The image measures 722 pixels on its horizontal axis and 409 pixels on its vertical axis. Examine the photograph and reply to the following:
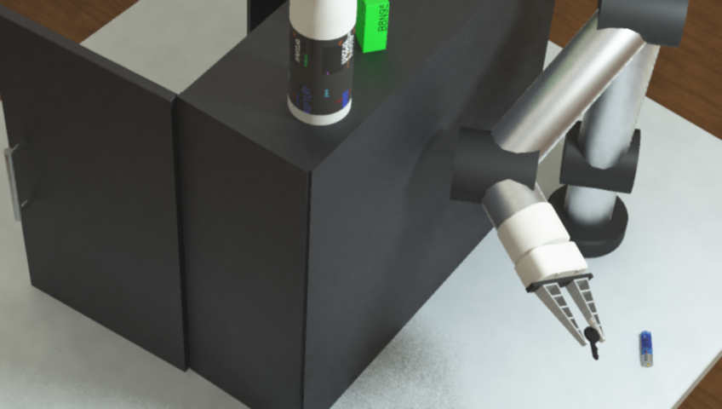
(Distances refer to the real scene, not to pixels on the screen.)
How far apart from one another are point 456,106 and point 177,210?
0.353 m

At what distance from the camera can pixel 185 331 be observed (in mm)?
2169

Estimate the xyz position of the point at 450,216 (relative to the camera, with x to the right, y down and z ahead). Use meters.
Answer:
(0.116, 0.015, 2.237)

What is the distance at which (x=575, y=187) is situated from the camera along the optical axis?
2332 mm

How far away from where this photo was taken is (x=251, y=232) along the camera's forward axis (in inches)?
76.12

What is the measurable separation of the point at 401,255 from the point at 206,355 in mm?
279

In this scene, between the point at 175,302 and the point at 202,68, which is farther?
the point at 202,68

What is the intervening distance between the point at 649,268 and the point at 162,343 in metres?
0.677

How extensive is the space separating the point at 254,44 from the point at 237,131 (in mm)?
132

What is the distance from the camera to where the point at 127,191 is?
6.621 feet

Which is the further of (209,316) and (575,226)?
(575,226)

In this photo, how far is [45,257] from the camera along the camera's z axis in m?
2.238

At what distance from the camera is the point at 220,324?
211.3cm

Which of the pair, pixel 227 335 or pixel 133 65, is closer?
pixel 227 335

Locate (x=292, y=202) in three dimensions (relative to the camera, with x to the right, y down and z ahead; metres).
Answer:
(-0.073, -0.002, 1.844)

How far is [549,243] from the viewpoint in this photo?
1964 mm

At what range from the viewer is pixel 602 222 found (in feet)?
7.782
